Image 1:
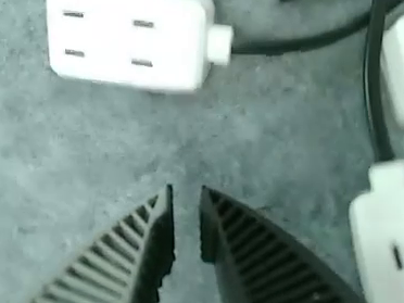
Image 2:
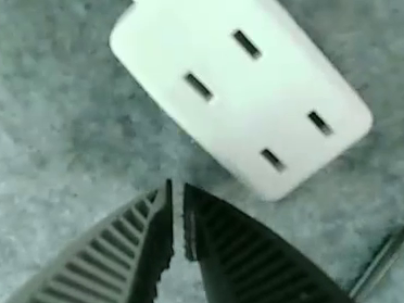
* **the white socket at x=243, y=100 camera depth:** 9.3 centimeters
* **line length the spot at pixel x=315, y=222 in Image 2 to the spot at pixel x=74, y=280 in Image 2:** 6.5 centimeters
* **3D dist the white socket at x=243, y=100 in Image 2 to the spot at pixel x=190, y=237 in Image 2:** 3.7 centimeters
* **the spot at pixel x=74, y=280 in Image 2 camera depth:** 9.4 centimeters
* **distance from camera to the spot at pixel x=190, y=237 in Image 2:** 11.3 centimeters
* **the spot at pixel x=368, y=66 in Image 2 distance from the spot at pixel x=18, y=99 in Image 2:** 8.1 centimeters
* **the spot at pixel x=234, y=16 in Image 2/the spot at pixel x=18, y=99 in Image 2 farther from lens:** the spot at pixel x=18, y=99 in Image 2
